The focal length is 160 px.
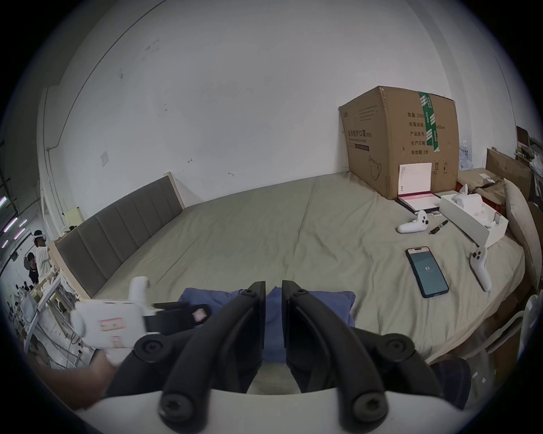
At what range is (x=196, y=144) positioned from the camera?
115.6cm

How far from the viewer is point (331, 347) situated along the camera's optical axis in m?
0.04

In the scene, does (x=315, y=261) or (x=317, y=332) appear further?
(x=315, y=261)

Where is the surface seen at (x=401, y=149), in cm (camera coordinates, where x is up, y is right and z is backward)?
(28.4, 54.6, -48.9)

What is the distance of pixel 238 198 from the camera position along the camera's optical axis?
1137 mm

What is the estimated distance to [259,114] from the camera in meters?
1.02

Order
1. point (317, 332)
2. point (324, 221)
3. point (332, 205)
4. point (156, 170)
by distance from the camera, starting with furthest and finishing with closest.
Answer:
point (156, 170)
point (332, 205)
point (324, 221)
point (317, 332)

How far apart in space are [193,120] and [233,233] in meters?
1.04

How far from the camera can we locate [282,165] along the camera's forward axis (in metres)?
1.19

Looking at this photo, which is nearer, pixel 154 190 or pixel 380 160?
pixel 380 160

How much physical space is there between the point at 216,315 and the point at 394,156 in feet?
2.51

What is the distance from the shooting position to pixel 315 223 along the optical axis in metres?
0.59

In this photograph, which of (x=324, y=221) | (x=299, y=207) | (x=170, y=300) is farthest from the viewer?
(x=299, y=207)

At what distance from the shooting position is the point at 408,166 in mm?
510

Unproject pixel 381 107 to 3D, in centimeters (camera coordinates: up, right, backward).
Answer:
(44.0, 44.3, -44.4)

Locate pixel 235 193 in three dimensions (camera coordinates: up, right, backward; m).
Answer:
(0.191, -0.292, -1.283)

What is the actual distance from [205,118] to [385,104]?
120.7cm

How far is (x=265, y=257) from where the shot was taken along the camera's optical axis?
488 mm

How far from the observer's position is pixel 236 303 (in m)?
0.08

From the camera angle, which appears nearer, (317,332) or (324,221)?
(317,332)

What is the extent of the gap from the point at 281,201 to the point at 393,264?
646 mm

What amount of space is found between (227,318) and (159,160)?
1.68 metres

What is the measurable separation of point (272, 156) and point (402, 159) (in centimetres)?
87.9
